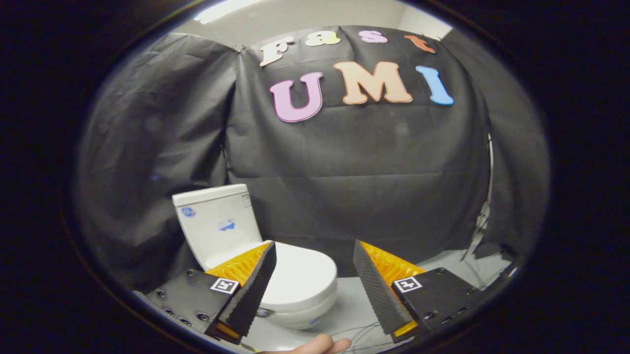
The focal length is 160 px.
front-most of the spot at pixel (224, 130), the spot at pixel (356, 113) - The spot at pixel (356, 113).
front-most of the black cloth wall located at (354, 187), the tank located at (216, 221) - The tank.
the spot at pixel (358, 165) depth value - 0.686 meters.
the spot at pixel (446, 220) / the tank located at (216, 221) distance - 1.053 meters.
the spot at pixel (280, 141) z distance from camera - 0.770 meters.
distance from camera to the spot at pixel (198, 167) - 0.643 meters.
